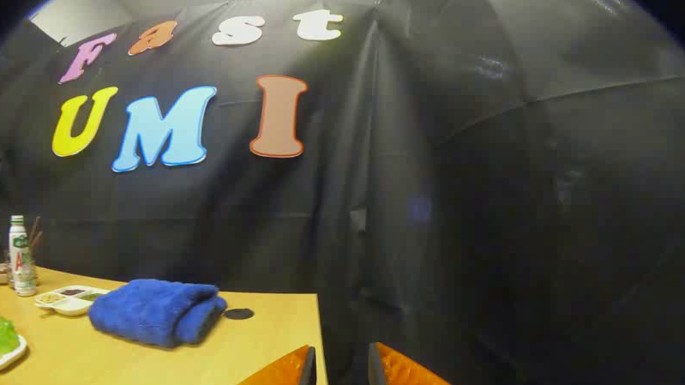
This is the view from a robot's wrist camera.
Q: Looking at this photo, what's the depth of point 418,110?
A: That's 0.617 metres.
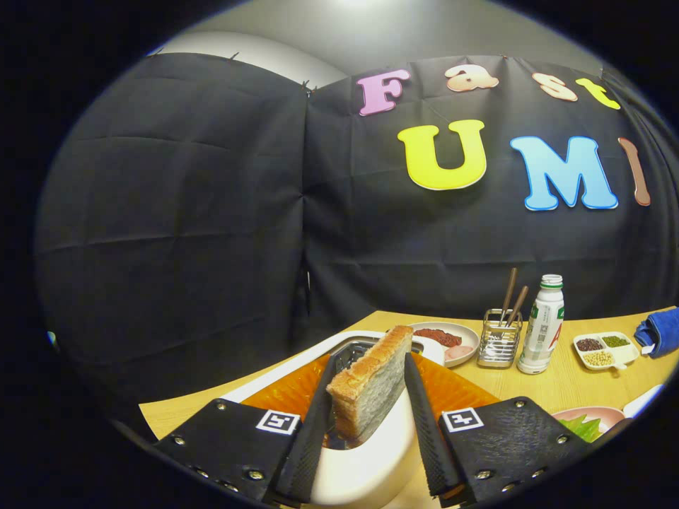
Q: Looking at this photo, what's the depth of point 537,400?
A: That's 0.174 metres.
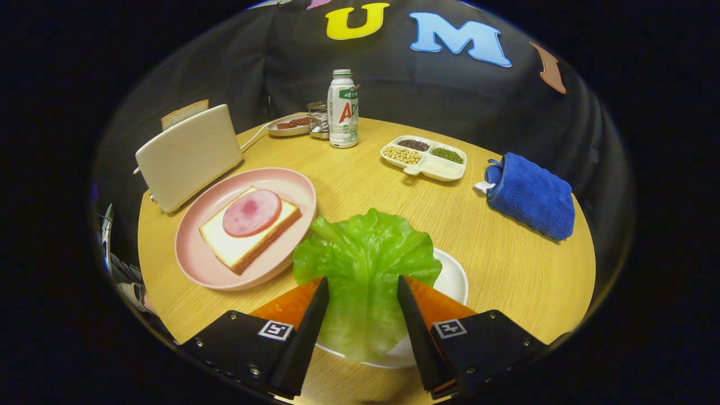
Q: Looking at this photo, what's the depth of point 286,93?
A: That's 0.719 metres.
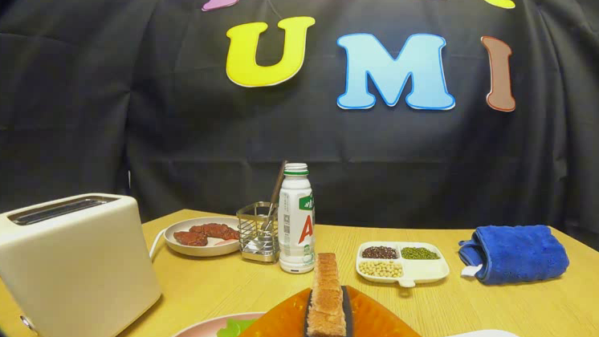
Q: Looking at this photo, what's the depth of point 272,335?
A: That's 0.086 metres.
